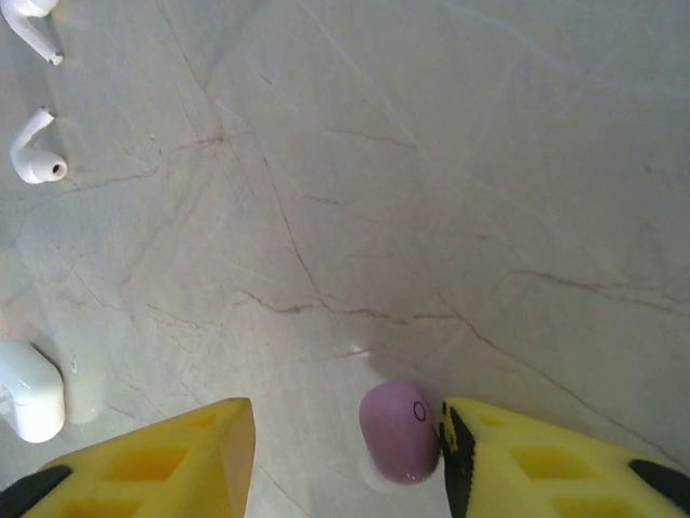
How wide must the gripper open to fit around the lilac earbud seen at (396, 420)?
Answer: 0.6 in.
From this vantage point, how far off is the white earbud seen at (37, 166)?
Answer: 7.0 in.
